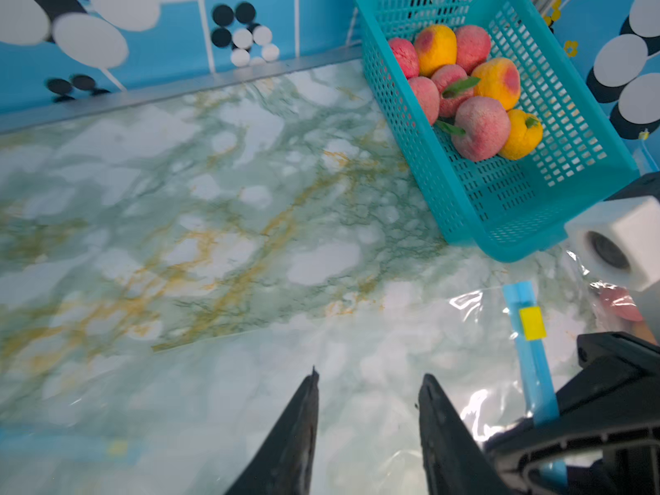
Operator: distance from camera to the spot at pixel x=120, y=34, in cm?
Robot: 30.6
Operator: the depth at the spot at pixel x=119, y=89, in cm?
Robot: 34.9
Operator: In this image, is the spot at pixel x=485, y=386 over 70 cm away from the camera? True or false?
Robot: false
Operator: Which is closer to the camera if you compare the spot at pixel x=153, y=111 and the spot at pixel x=626, y=68?
Robot: spot at pixel x=153, y=111
